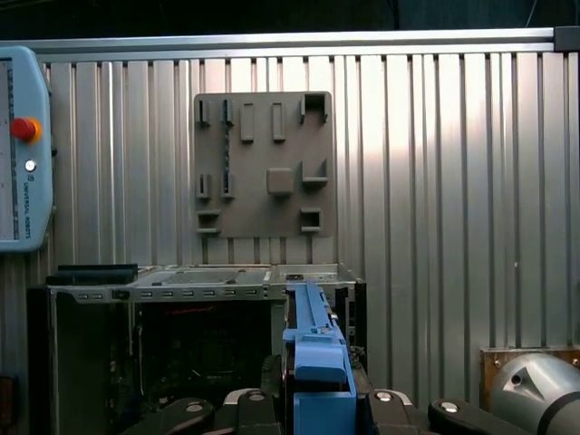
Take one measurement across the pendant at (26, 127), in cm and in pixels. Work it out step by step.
Physical size ≈ 28.8 cm
Endpoints: (26, 47), (26, 251)
Apparent size = 251 - 47 = 204 px
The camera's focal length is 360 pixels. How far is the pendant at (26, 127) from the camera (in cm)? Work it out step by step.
Depth = focal length × physical size / apparent size = 360 × 28.8 / 204 = 50.8 cm
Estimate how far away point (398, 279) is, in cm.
54.3
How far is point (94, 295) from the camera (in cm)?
37.4
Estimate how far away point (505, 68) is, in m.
0.539
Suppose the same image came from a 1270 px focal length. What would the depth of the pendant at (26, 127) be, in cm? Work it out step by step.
Depth = focal length × physical size / apparent size = 1270 × 28.8 / 204 = 179.3 cm
